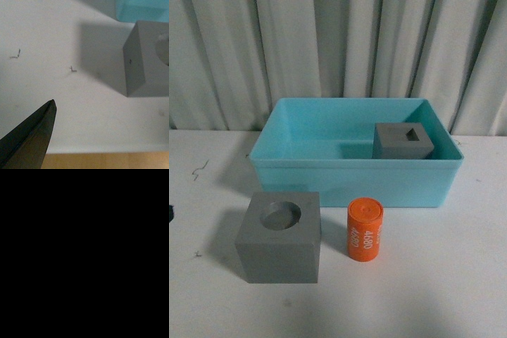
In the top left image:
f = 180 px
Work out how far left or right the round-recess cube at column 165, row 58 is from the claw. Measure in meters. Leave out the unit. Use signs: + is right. 0.068
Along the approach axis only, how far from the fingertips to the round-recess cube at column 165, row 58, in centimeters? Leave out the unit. 13.8
